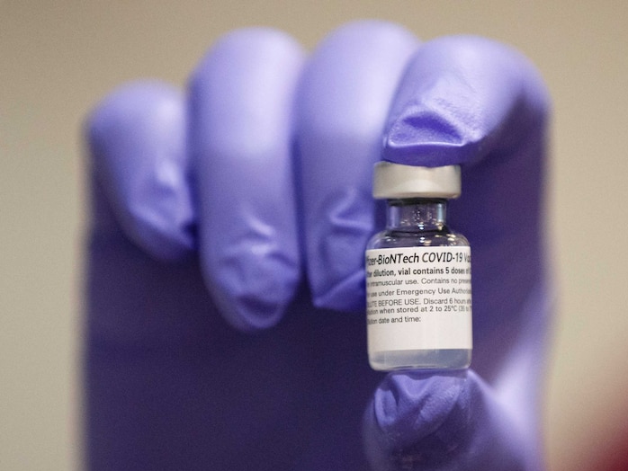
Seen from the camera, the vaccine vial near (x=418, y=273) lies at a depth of 17.8 cm.
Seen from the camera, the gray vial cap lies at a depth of 17.9 cm.
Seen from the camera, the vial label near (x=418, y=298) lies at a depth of 17.8 cm.
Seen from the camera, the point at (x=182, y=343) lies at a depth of 22.8 cm.
